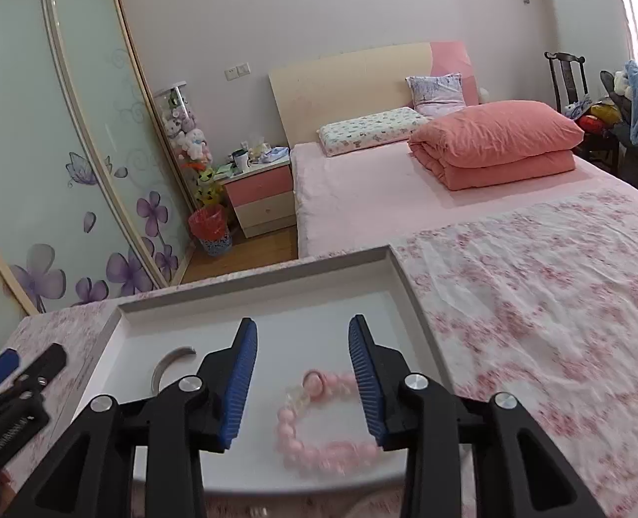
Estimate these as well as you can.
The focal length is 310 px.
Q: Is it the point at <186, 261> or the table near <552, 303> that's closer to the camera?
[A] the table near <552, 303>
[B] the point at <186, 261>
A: A
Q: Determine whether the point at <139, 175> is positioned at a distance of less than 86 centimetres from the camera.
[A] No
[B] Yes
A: A
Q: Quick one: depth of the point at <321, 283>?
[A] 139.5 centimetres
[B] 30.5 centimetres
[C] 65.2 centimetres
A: B
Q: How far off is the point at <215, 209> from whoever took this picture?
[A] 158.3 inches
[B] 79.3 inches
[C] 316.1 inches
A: B
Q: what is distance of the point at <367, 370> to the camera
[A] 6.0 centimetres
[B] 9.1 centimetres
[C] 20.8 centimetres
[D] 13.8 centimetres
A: B
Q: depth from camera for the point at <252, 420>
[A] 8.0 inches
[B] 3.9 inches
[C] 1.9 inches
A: A
